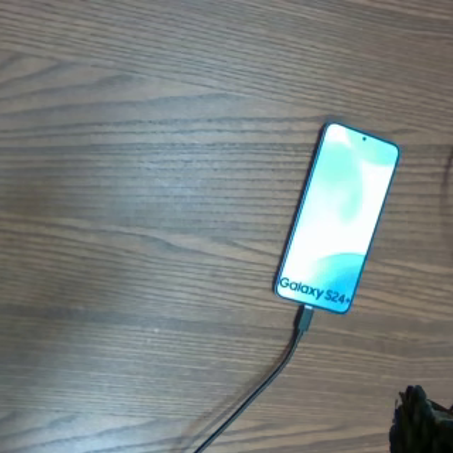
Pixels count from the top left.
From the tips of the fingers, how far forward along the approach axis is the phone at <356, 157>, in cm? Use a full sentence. The approach depth from the fingertips to the phone at <356, 157> is about 32 centimetres.
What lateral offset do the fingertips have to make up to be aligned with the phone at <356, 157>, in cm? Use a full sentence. The left/right displacement of the phone at <356, 157> relative to the tool tip is 15 centimetres right.
